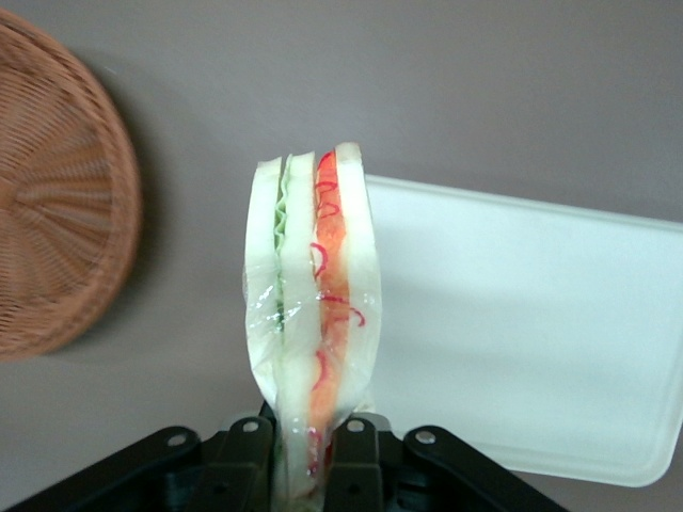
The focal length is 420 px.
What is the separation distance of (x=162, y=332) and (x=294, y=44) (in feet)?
0.98

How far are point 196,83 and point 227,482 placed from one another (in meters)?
0.37

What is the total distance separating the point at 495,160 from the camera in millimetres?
377

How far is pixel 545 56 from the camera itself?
0.36 metres

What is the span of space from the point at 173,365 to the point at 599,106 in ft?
1.54

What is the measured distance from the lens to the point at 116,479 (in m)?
0.09

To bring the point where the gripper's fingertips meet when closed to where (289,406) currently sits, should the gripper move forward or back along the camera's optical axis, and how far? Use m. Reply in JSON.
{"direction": "back", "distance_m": 0.044}

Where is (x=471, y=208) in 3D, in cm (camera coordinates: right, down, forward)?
(11.7, -4.9, 38.2)

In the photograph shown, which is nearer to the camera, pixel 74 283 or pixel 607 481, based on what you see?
pixel 74 283

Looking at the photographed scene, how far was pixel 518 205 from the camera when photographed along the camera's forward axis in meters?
0.38

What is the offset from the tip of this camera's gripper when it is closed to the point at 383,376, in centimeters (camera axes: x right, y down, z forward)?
(5.1, 6.0, 24.3)

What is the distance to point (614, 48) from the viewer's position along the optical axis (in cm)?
36.1

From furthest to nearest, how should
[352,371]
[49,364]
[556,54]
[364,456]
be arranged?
[49,364] > [556,54] > [352,371] > [364,456]

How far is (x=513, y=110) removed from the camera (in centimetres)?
37.0

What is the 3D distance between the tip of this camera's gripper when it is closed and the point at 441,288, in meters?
0.25

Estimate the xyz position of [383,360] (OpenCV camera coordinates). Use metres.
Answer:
(0.038, 0.096, 0.405)

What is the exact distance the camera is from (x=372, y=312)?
0.435ft

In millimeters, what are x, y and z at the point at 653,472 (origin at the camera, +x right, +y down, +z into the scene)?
(313, 213, 418)

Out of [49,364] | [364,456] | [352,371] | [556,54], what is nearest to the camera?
[364,456]

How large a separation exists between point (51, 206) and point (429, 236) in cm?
34.9

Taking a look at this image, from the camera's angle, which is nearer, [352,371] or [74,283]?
[352,371]

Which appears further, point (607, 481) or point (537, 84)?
point (607, 481)

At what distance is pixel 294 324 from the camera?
127 mm

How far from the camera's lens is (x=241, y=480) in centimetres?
8.8

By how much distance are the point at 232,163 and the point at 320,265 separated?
0.921ft

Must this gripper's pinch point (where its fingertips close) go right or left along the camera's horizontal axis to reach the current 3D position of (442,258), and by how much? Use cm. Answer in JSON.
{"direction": "right", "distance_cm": 10.4}

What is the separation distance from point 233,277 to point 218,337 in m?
0.06
